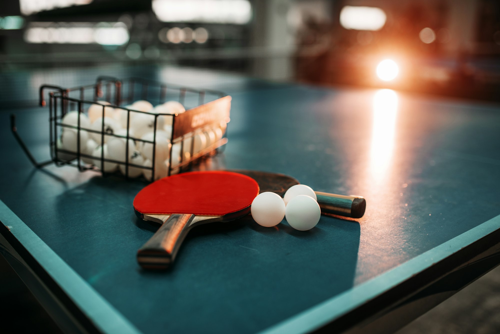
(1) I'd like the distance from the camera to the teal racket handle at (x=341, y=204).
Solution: 28.2in from the camera.
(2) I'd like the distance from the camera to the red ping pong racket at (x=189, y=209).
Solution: 26.8in from the camera.
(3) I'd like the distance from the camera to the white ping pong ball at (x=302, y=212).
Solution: 26.4in from the camera.
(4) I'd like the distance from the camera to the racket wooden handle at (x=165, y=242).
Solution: 23.7in from the camera.
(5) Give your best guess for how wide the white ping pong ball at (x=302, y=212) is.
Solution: The white ping pong ball at (x=302, y=212): about 1.6in.
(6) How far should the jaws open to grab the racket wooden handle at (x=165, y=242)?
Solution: I'd estimate 1.1in.
